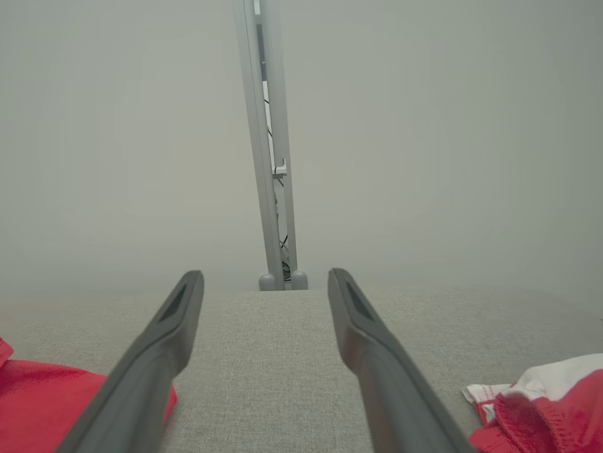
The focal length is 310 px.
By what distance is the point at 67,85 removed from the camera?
592 millimetres

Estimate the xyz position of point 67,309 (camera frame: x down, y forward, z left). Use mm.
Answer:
(122, 407, 346)

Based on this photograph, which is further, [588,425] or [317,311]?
[317,311]

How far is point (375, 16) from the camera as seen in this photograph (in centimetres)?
57.7

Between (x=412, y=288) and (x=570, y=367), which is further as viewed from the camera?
(x=412, y=288)

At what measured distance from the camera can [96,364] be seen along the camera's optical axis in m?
0.287

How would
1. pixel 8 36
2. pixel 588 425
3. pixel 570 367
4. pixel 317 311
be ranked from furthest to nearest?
1. pixel 8 36
2. pixel 317 311
3. pixel 570 367
4. pixel 588 425

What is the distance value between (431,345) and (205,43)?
618mm

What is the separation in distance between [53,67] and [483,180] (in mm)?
895

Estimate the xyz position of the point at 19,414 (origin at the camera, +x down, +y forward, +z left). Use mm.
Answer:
(146, 199, 219)

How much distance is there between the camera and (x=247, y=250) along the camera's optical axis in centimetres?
71.2

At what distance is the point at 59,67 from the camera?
1.910 ft

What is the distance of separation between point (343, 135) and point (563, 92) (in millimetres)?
391

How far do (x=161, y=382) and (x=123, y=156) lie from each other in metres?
0.699

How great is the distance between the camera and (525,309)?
1.206 feet

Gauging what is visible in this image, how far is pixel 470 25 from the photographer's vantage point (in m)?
0.581

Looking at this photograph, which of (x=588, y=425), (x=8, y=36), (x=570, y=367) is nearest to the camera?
(x=588, y=425)

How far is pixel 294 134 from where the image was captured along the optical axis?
2.098 ft

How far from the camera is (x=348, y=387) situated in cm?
26.2

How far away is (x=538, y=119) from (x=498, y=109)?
77 mm

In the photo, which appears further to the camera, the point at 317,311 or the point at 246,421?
the point at 317,311

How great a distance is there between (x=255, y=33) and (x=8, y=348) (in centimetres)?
61.1

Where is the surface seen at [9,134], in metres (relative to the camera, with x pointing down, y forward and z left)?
(-0.209, 0.613, 0.648)
